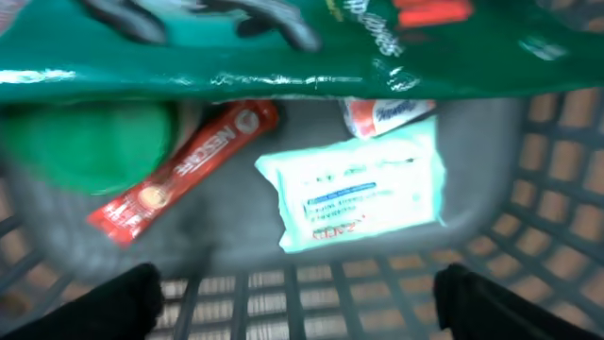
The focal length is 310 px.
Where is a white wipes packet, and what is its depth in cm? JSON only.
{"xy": [363, 193], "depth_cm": 20.6}
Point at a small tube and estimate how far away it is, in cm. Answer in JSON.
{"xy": [383, 112], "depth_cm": 19.3}
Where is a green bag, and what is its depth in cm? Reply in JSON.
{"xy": [282, 47], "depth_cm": 10.5}
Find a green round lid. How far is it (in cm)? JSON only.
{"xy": [90, 142], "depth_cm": 12.4}
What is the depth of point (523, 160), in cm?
22.1
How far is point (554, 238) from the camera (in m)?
0.199
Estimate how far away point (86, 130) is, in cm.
12.3
